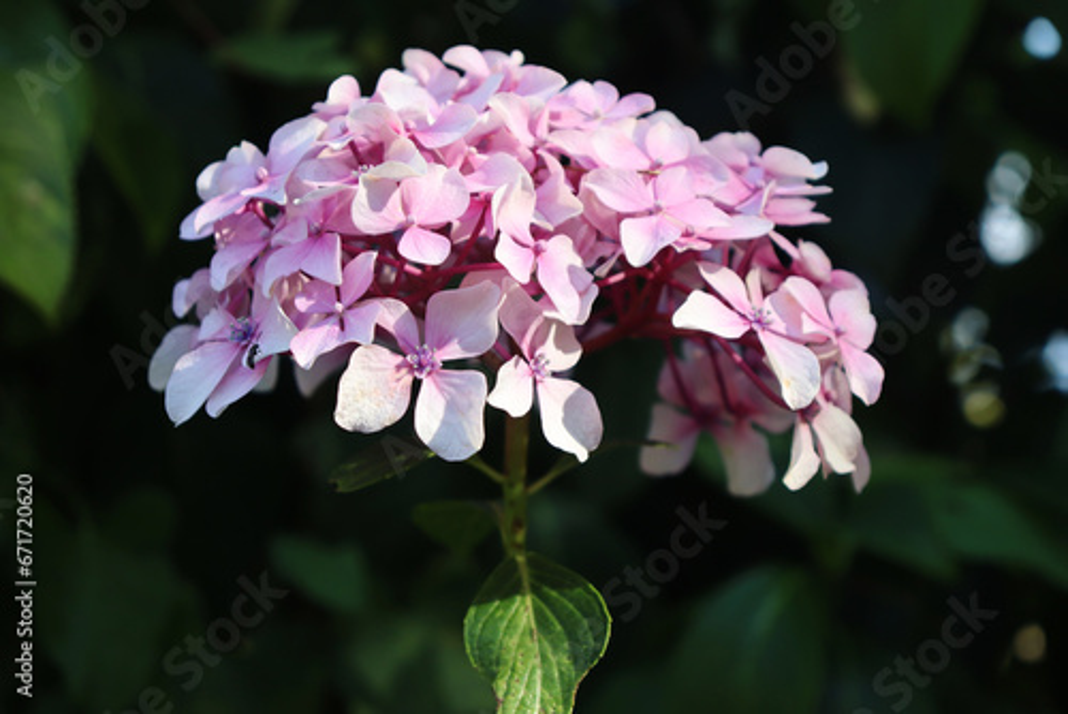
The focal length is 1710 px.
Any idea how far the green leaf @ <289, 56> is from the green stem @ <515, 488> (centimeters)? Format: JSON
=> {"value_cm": 26.8}
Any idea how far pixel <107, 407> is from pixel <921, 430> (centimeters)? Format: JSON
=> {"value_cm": 33.8}
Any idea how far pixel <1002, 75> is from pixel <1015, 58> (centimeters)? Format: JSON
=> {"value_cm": 0.9}
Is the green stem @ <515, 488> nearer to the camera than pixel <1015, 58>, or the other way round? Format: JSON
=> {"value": "green stem @ <515, 488>"}
